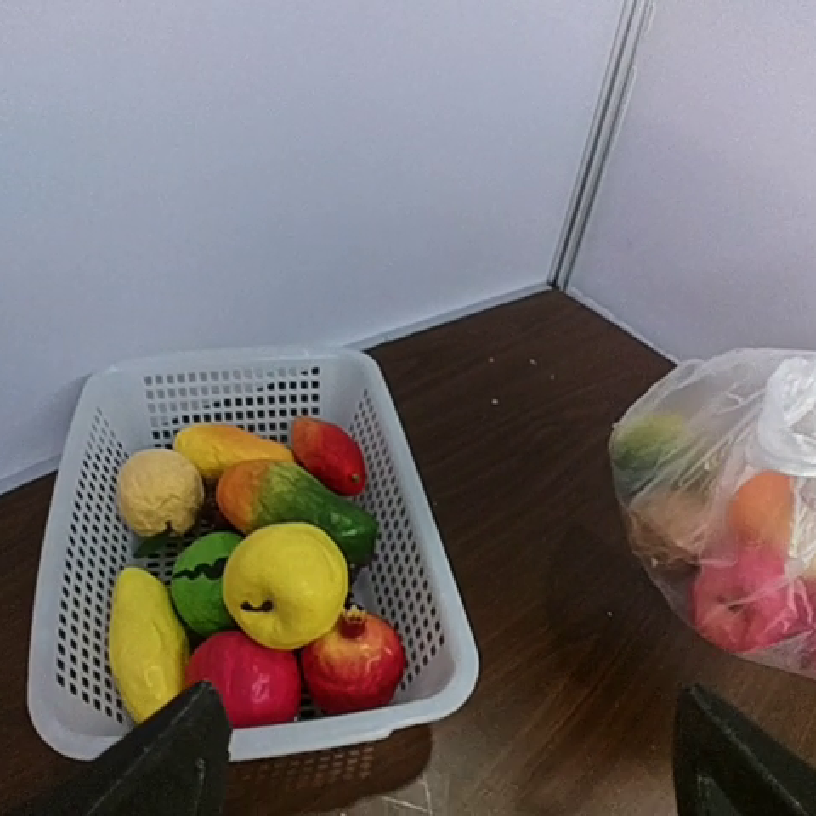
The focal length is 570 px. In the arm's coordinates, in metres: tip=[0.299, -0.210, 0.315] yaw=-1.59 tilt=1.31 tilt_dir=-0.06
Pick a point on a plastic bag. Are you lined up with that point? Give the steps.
Plastic bag: pixel (779, 519)
Where the gripper would land if it went straight down: below the image
Error right in the image: about 0.200 m
Error up in the image: about 0.148 m
Image right, in the arm's axes = (cos(yaw), sin(yaw)) = (cos(-1.59), sin(-1.59)) = (-0.019, -1.000)
Image up, in the arm's axes = (-sin(yaw), cos(yaw)) = (1.000, -0.019)
Move = error right * image right + error up * image up = 0.200 * (-0.019, -1.000) + 0.148 * (1.000, -0.019) = (0.144, -0.203) m
New position = tip + move = (0.299, -0.210) + (0.144, -0.203) = (0.443, -0.413) m
Distance to move = sqrt(0.144^2 + (-0.203)^2) = 0.249 m
Lined up (within 0.02 m)? 0.249 >= 0.02, so no
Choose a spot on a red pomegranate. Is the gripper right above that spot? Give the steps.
Red pomegranate: pixel (352, 667)
Where the gripper would land if it went straight down: below the image
Error right in the image: about -0.024 m
Error up in the image: about 0.119 m
Image right, in the arm's axes = (cos(yaw), sin(yaw)) = (cos(-1.59), sin(-1.59)) = (-0.019, -1.000)
Image up, in the arm's axes = (-sin(yaw), cos(yaw)) = (1.000, -0.019)
Move = error right * image right + error up * image up = -0.024 * (-0.019, -1.000) + 0.119 * (1.000, -0.019) = (0.119, 0.022) m
New position = tip + move = (0.299, -0.210) + (0.119, 0.022) = (0.418, -0.188) m
Distance to move = sqrt(0.119^2 + 0.022^2) = 0.121 m
Lined up (within 0.02 m)? 0.121 >= 0.02, so no
